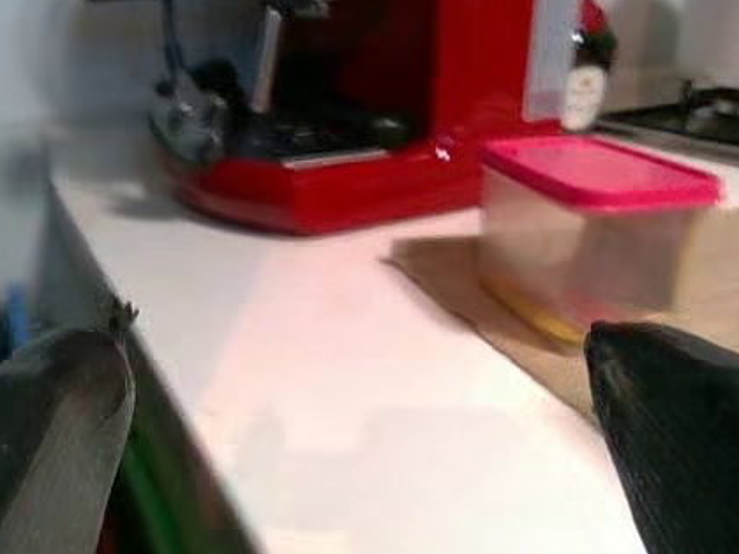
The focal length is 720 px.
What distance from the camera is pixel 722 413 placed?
7.5cm

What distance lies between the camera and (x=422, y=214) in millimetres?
468

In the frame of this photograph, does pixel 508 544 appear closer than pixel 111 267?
Yes

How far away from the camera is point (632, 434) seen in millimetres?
94

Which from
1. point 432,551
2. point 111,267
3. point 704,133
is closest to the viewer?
point 432,551

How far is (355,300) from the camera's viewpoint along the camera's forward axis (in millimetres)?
355

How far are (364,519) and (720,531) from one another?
15.0 cm

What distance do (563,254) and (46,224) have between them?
451 mm

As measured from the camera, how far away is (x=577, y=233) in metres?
0.277

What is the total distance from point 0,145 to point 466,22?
369mm

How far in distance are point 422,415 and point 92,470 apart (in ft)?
0.624

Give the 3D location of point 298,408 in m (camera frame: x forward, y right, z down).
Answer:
(0.267, -0.027, 0.049)

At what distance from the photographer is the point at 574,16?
1.582ft

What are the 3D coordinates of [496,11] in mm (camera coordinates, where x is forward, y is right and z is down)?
(445, 76, -161)

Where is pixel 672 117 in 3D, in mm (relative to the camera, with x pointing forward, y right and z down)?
(741, 299, -158)

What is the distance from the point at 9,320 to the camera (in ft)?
1.735

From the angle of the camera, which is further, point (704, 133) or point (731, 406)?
point (704, 133)

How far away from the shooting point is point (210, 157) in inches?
16.88

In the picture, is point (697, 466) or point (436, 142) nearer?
point (697, 466)

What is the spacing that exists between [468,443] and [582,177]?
113mm

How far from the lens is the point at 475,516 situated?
216 millimetres

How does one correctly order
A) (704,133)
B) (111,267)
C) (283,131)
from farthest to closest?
(704,133) > (283,131) > (111,267)

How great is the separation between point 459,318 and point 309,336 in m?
0.070
